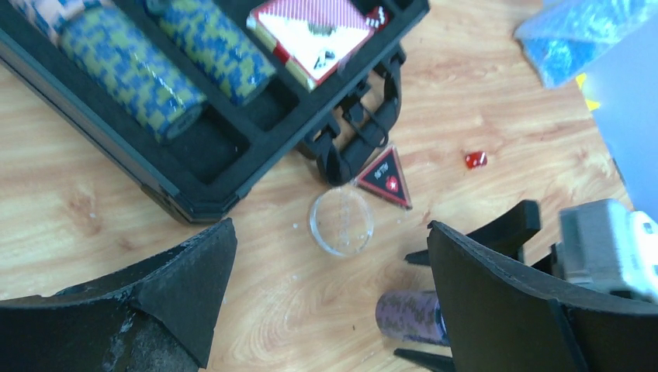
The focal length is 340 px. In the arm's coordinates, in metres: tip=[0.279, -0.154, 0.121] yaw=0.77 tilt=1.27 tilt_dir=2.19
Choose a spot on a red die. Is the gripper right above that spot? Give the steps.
Red die: pixel (476, 158)
Spot straight below the gripper: (258, 259)
Offset right in the picture ≈ 0.239 m
Offset up in the picture ≈ 0.132 m
Picture right, in the arm's axes = (cos(yaw), sin(yaw)) = (cos(0.77), sin(0.77)) = (0.718, 0.696)
Picture up, in the arm's axes = (-sin(yaw), cos(yaw)) = (-0.696, 0.718)
Move = offset right * picture right + offset up * picture up = 0.239 * (0.718, 0.696) + 0.132 * (-0.696, 0.718) = (0.080, 0.261) m
Goal = tip + move = (0.279, -0.154) + (0.080, 0.261) = (0.359, 0.107) m
Length of the move = sqrt(0.080^2 + 0.261^2) = 0.273 m
Lined up (within 0.02 m)? 0.273 >= 0.02, so no
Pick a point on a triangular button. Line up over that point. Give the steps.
Triangular button: pixel (380, 178)
Spot straight below the gripper: (258, 259)
Offset right in the picture ≈ 0.107 m
Offset up in the picture ≈ 0.083 m
Picture right, in the arm's axes = (cos(yaw), sin(yaw)) = (cos(0.77), sin(0.77)) = (0.718, 0.696)
Picture up, in the arm's axes = (-sin(yaw), cos(yaw)) = (-0.696, 0.718)
Move = offset right * picture right + offset up * picture up = 0.107 * (0.718, 0.696) + 0.083 * (-0.696, 0.718) = (0.019, 0.134) m
Goal = tip + move = (0.279, -0.154) + (0.019, 0.134) = (0.298, -0.020) m
Length of the move = sqrt(0.019^2 + 0.134^2) = 0.135 m
Lined up before moving (within 0.02 m)? 0.135 >= 0.02, so no
